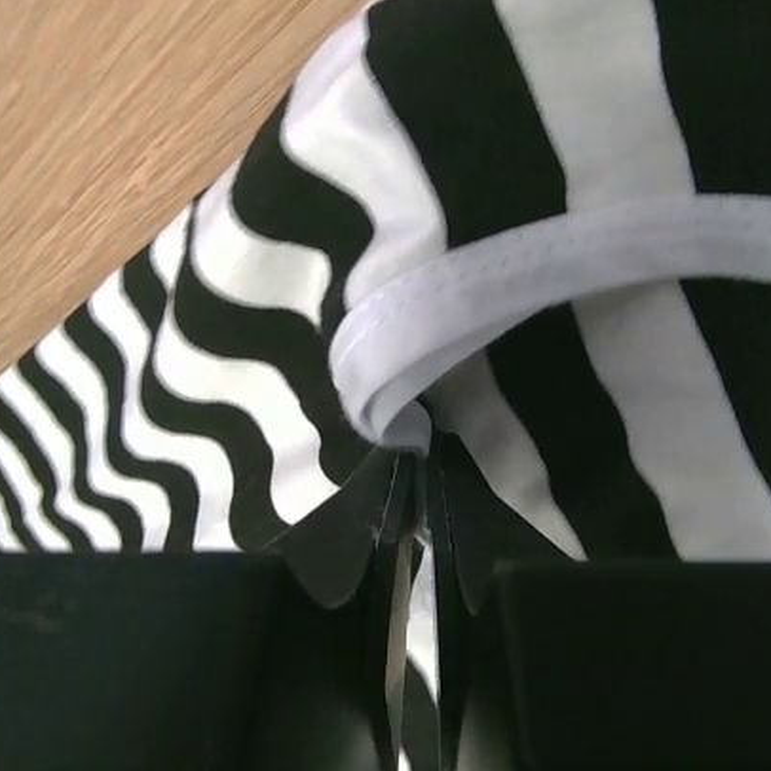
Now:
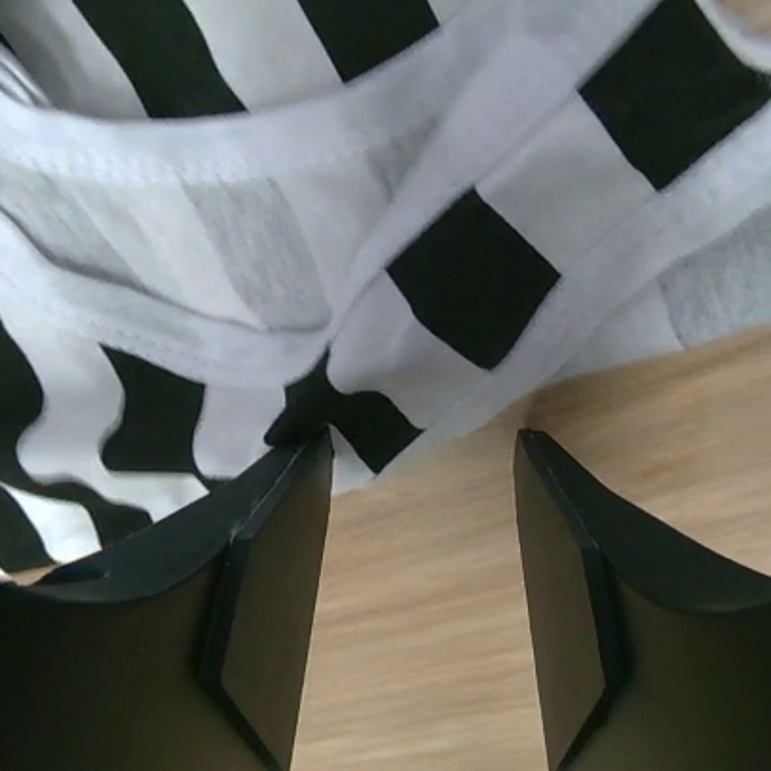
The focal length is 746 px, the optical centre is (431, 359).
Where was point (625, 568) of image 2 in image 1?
on the gripper
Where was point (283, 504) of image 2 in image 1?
on the gripper
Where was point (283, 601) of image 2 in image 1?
on the gripper
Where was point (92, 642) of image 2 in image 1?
on the gripper
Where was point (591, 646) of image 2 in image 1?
on the gripper
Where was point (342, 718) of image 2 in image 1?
out of view
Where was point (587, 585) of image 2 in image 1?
on the gripper
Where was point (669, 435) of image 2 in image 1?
out of view
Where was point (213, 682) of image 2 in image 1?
on the gripper
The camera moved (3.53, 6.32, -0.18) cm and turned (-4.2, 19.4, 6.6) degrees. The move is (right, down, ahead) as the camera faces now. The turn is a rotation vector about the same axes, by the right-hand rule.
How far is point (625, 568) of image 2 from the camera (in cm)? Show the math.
In image 1: it moves with the camera, so can't triangulate
Depth: about 7.9 cm
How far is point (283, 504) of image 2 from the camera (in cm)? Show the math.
In image 1: it moves with the camera, so can't triangulate
Depth: about 10.5 cm
